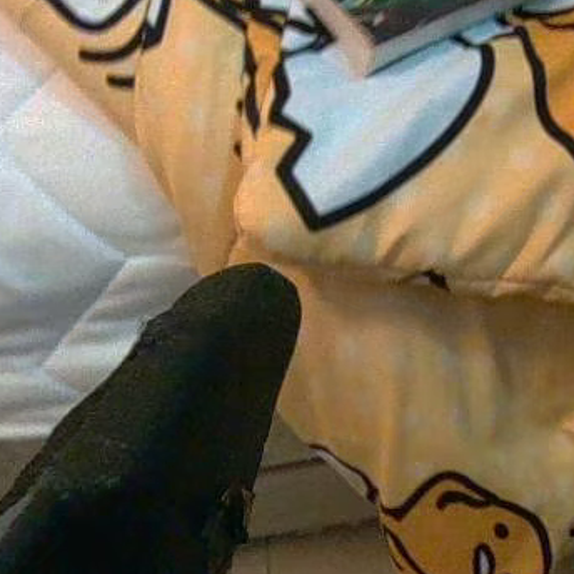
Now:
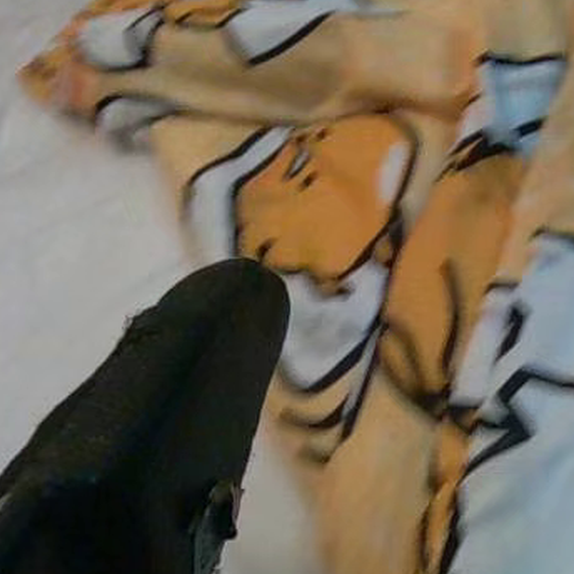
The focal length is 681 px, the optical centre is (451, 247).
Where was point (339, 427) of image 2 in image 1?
[140, 49]
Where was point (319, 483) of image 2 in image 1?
[139, 102]
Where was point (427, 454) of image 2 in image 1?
[241, 45]
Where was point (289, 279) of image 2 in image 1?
out of view
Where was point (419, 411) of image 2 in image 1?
[221, 18]
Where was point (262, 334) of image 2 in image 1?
on the gripper
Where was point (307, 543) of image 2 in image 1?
[139, 170]
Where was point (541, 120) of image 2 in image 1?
out of view
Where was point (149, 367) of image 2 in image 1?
on the gripper
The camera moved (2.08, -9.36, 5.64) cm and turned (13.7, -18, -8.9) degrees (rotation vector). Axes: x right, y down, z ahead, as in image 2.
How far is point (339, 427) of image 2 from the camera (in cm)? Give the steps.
Match in image 1: (140, 49)
Lens distortion: small
With the camera's turn undone = (140, 49) rotated by (-13.7, 18, 8.9) degrees = (398, 202)
Disparity in y = 202 - 427 = -225 px
Pixels from centre = 202 - 247 = -45 px
Depth = (focal length * move down - pixels from centre * move ahead) / disparity = (681 * (-9.36) - (-45) * 5.64) / (-225) = (-6374.16 - (-253.8)) / (-225) = -6120.36 / (-225) = 27.2 cm
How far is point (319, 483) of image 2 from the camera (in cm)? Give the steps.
Match in image 1: (139, 102)
Lens distortion: small
With the camera's turn undone = (139, 102) rotated by (-13.7, 18, 8.9) degrees = (388, 247)
Disparity in y = 247 - 483 = -236 px
Pixels from centre = 247 - 247 = 0 px
Depth = (focal length * move down - pixels from centre * move ahead) / disparity = (681 * (-9.36) - 0 * 5.64) / (-236) = (-6374.16 - 0) / (-236) = -6374.16 / (-236) = 27.0 cm
